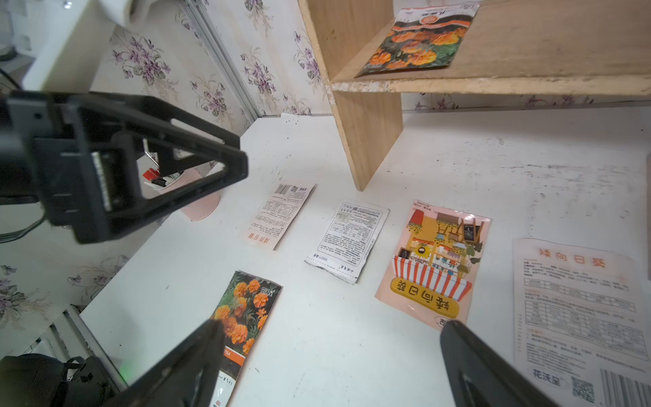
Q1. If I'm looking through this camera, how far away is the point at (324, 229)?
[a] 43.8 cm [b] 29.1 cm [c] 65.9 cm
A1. a

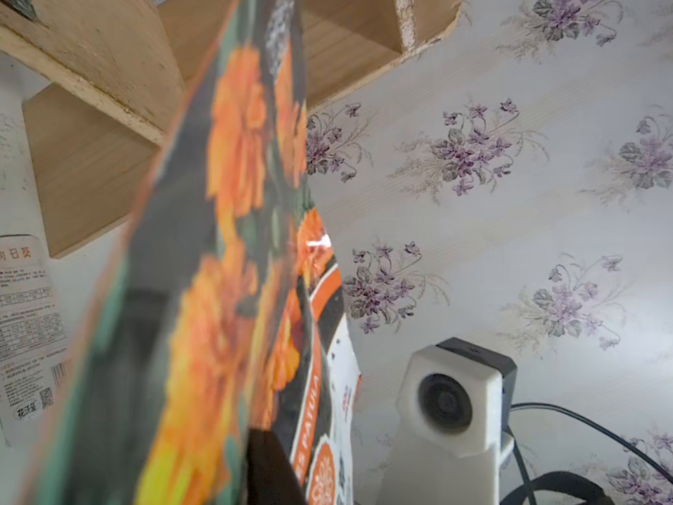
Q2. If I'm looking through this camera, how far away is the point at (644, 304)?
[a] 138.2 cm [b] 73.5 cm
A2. b

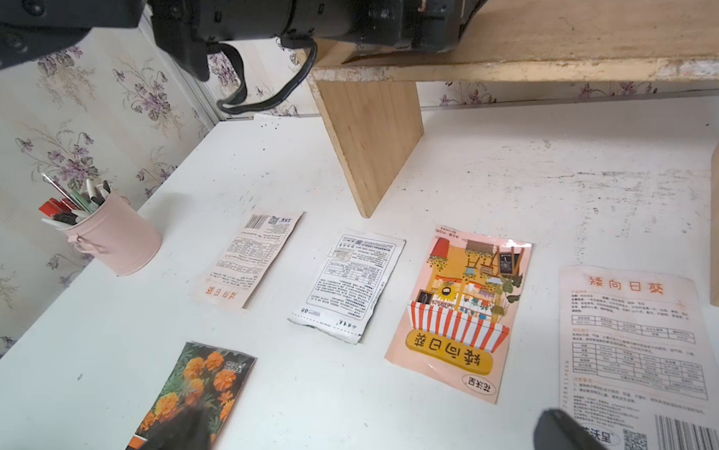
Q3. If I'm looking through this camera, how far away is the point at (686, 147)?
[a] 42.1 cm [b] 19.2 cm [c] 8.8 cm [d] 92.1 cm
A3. a

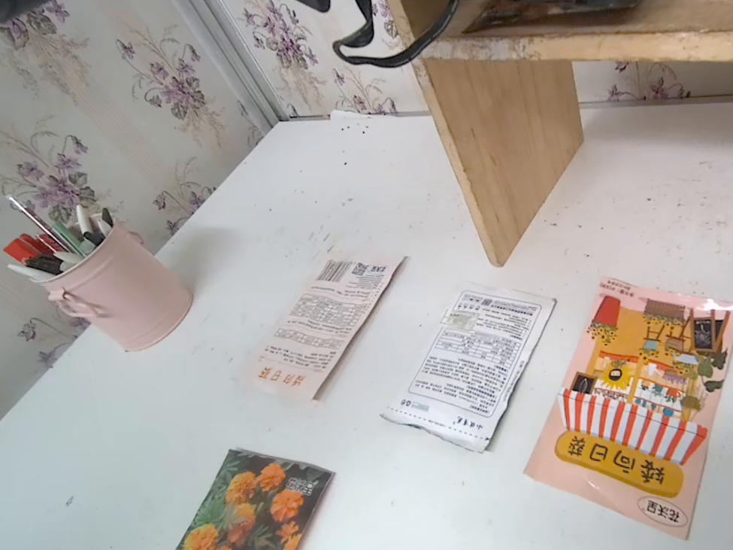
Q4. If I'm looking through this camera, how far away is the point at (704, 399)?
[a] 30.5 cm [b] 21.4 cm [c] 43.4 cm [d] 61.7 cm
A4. a

